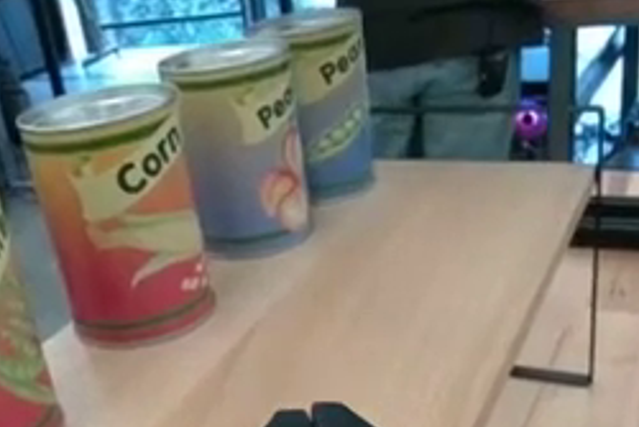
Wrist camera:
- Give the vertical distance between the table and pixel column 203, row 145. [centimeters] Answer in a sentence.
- Measured up from the table, pixel column 203, row 145 is at 21 centimetres.
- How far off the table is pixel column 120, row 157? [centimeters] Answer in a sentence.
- Relative to the table, the height of pixel column 120, row 157 is 23 centimetres.
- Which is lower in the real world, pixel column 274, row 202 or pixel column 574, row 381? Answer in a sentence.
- The one that's lower is pixel column 574, row 381.
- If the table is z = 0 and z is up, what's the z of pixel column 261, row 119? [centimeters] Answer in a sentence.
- Measured up from the table, pixel column 261, row 119 is at 22 centimetres.
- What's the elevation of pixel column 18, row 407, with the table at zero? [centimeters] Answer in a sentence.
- Measured up from the table, pixel column 18, row 407 is at 17 centimetres.
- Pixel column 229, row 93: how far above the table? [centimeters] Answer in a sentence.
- Measured up from the table, pixel column 229, row 93 is at 23 centimetres.
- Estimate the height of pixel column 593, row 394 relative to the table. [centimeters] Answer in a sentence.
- Relative to the table, the height of pixel column 593, row 394 is 0 centimetres.
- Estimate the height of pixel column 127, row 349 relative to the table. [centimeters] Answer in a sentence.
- Relative to the table, the height of pixel column 127, row 349 is 15 centimetres.
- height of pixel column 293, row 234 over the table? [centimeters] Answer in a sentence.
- Relative to the table, the height of pixel column 293, row 234 is 16 centimetres.
